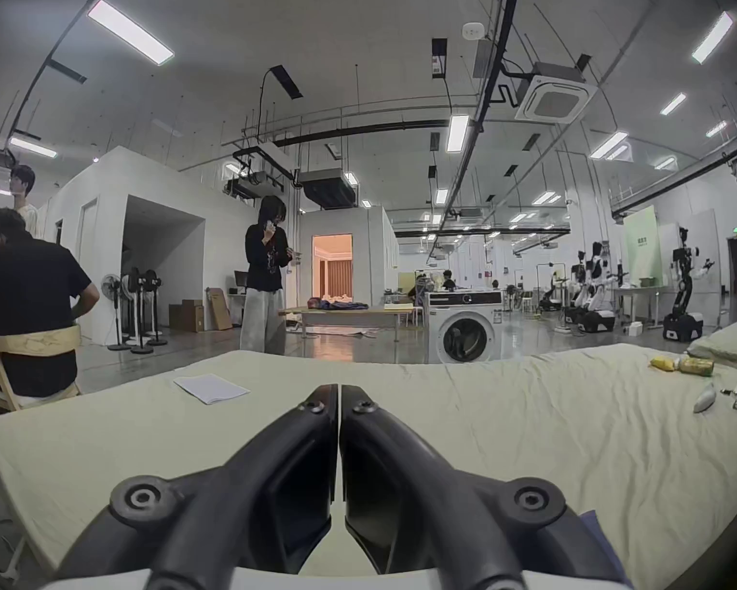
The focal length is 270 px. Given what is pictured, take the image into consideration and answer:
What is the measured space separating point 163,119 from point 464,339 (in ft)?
26.625

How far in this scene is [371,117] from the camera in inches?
232.87

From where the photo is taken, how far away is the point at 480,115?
3.651m

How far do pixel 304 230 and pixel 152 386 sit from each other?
711.2cm

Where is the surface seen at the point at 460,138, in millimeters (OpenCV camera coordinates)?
(1674, -2665, 4090)

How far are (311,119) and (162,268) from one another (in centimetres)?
519.5

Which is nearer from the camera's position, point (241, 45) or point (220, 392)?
point (220, 392)

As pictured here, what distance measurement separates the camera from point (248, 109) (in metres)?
5.183

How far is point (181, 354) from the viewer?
9.870 feet

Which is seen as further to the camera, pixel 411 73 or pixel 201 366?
pixel 411 73

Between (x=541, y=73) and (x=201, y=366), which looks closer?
(x=201, y=366)

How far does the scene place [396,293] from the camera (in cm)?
695.5

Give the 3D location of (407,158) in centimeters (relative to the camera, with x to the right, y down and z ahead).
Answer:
(136.5, -443.4, 820.6)

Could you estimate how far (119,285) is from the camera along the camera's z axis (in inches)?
110.43

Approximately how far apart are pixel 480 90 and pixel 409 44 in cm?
211.7

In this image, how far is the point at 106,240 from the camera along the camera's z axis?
266.7 cm

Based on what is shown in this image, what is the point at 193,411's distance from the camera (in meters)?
0.545

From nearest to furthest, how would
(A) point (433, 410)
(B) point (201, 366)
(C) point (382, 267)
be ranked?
1. (A) point (433, 410)
2. (B) point (201, 366)
3. (C) point (382, 267)

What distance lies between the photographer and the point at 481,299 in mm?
2021

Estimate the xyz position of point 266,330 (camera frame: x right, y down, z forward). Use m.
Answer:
(-0.867, 0.315, 2.215)

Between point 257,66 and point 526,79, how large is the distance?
15.955 feet

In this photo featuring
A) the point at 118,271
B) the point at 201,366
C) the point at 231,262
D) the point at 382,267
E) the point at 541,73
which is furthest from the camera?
the point at 382,267

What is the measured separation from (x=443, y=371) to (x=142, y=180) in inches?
196.90
